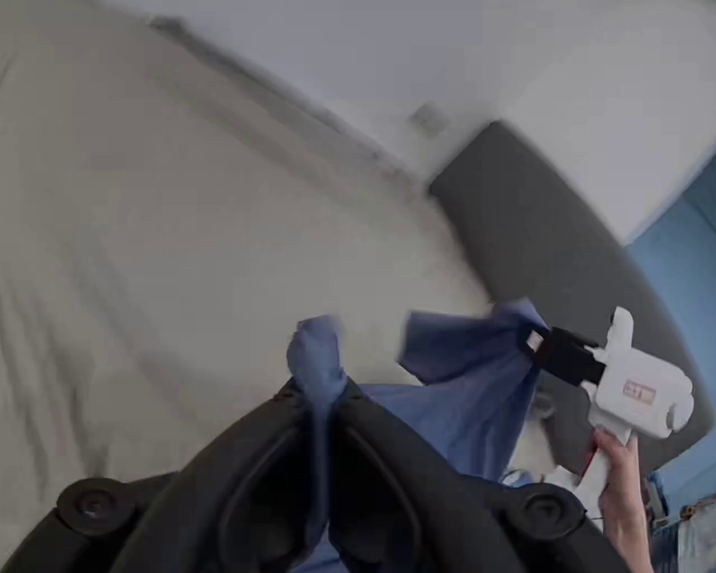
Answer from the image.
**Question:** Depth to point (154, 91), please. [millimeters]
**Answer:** 484 mm

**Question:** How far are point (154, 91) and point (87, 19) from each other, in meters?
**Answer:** 0.436 m

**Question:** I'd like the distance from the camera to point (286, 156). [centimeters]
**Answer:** 71.5 cm

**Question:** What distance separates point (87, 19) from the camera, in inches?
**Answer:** 16.4 in

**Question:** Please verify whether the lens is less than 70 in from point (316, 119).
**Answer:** yes

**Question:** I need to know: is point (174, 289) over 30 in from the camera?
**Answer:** no

